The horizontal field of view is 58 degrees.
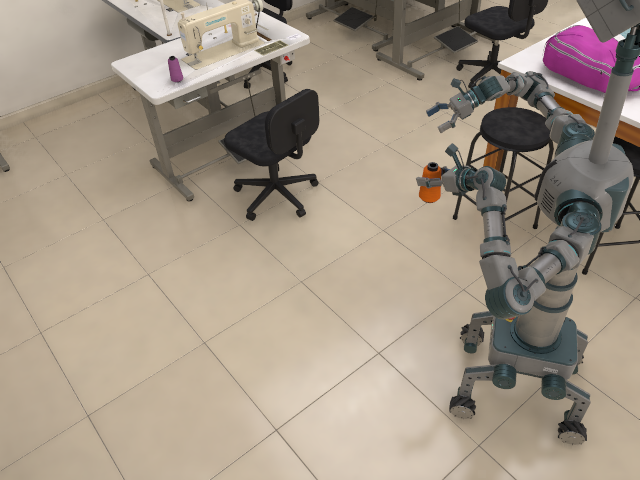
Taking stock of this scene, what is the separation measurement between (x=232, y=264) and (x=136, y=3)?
6.862ft

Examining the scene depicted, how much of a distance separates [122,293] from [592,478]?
7.788ft

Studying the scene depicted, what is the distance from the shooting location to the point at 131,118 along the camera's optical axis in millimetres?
4328

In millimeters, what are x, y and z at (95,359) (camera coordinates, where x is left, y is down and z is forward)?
(1086, 578, 2770)

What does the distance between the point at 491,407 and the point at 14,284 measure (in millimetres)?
2561

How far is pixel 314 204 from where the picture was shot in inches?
138.60

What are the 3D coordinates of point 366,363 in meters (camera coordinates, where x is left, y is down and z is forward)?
(-0.218, 0.579, 2.685)

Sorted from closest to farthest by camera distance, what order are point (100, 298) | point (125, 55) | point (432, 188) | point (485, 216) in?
point (485, 216), point (432, 188), point (100, 298), point (125, 55)

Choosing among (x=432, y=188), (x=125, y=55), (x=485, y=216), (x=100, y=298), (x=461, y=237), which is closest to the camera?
(x=485, y=216)

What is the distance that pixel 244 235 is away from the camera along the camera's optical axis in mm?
3350

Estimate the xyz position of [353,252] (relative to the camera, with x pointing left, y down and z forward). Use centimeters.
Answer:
(-18.8, 7.0, 321.0)

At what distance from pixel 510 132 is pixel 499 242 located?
1542mm

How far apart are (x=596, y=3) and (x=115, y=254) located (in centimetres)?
272.4

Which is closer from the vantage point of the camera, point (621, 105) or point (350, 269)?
point (621, 105)

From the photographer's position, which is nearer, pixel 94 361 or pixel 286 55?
pixel 94 361

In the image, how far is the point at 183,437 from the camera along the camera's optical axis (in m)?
2.46

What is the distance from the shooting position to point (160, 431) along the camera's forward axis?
248.5 centimetres

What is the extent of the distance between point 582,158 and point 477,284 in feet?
4.54

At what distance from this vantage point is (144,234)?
3.39 m

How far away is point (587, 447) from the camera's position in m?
2.35

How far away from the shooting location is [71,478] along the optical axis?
235.3cm

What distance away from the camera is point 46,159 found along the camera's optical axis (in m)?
3.99
